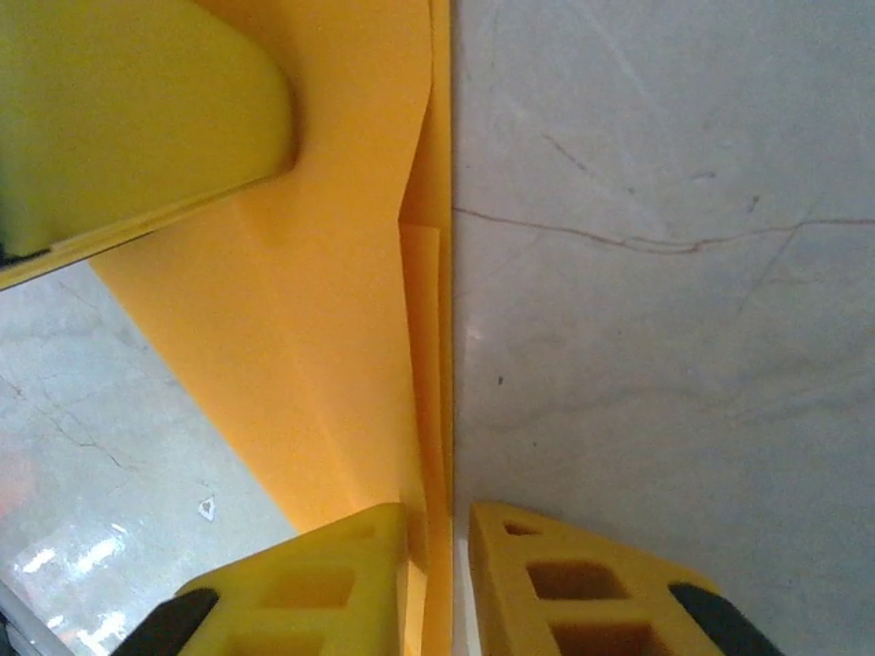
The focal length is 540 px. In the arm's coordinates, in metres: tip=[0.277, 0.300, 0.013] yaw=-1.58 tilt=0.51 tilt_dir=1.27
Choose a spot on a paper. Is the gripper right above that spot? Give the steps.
Paper: at (315, 342)
Going straight down, the gripper lands at: (442, 530)
Gap right in the picture ≈ -0.024 m
Gap up in the picture ≈ 0.032 m
Picture right, in the arm's axes = (cos(yaw), sin(yaw)) = (cos(-1.58), sin(-1.58)) = (-0.009, -1.000)
Picture up, in the arm's axes = (-sin(yaw), cos(yaw)) = (1.000, -0.009)
Move = gap right · picture right + gap up · picture up = -0.024 · (-0.009, -1.000) + 0.032 · (1.000, -0.009) = (0.032, 0.024) m
Target = tip + move = (0.277, 0.300) + (0.032, 0.024) = (0.309, 0.324) m
Distance to move = √(0.032² + 0.024²) = 0.040 m
Lined up (within 0.02 m)? 0.040 ≥ 0.02, so no
